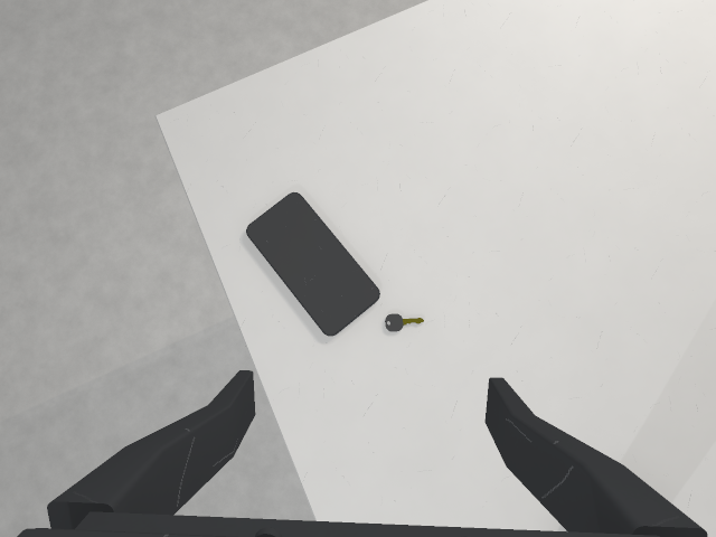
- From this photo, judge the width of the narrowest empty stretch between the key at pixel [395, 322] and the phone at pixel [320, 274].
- 2 cm
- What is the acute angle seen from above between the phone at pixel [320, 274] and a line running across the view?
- 51°
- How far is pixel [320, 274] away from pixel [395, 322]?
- 10 cm
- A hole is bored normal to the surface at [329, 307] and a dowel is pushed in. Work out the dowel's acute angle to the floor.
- 90°
